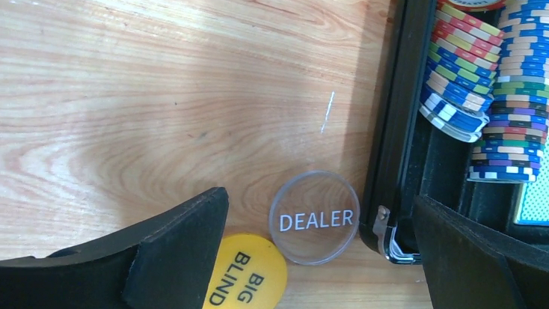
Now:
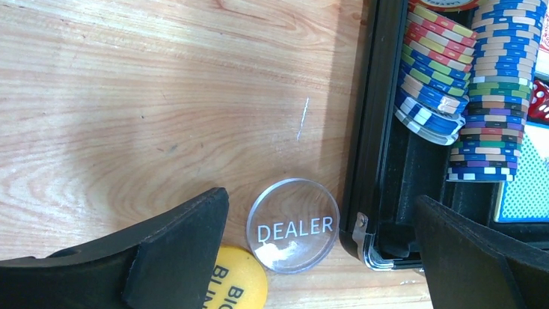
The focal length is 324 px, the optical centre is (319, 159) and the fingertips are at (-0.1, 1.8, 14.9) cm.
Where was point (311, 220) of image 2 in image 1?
[332, 212]
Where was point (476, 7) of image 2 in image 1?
[503, 7]
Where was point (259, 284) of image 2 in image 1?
[279, 273]
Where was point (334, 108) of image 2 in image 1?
[358, 103]
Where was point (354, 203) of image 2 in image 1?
[375, 198]
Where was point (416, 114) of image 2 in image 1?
[440, 110]
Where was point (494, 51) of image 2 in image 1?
[520, 51]
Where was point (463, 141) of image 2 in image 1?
[485, 140]
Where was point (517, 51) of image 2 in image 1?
[544, 51]
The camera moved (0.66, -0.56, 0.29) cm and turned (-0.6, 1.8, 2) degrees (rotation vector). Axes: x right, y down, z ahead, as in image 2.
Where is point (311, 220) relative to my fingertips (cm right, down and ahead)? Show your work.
Match in image 1: (332, 212)
Lens distortion: small
With the camera's turn undone = (332, 212) rotated by (0.6, -1.8, -2) degrees = (324, 208)
Disparity in x = 324 - 311 = 13 px
Pixels from centre = 324 - 319 = 5 px
Depth = (focal length · move right - pixels from centre · move ahead) / disparity = (324 · 0.66 - 5 · 0.29) / 13 = (213.84 - 1.45) / 13 = 212.39 / 13 = 16.3 cm
Right of the camera = (x - centre x) · depth / focal length = (311 - 319) · 16.3 / 324 = -0.4 cm
Down from the camera = (y - centre y) · depth / focal length = (220 - 159) · 16.3 / 324 = 3.1 cm
Offset = (right, down, depth) - fingertips = (-0.4, 3.1, 16.3) - (-0.1, 1.8, 14.9) = (-0.3, 1.3, 1.4) cm
If I closed now, would that point be between the fingertips? no
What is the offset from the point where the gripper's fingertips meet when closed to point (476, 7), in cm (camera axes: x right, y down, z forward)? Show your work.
Match in image 1: (503, 7)
Lens distortion: small
With the camera's turn undone = (503, 7) rotated by (0.6, -1.8, -2) degrees = (485, -1)
Disparity in x = 485 - 476 = 9 px, too small to triangulate
Estimated depth ≈ 16.6 cm
Right of the camera = (x - centre x) · depth / focal length = (476 - 319) · 16.6 / 324 = 8.0 cm
Down from the camera = (y - centre y) · depth / focal length = (7 - 159) · 16.6 / 324 = -7.8 cm
Offset = (right, down, depth) - fingertips = (8.0, -7.8, 16.6) - (-0.1, 1.8, 14.9) = (8.1, -9.6, 1.7) cm
If I closed now, would that point be between the fingertips? no
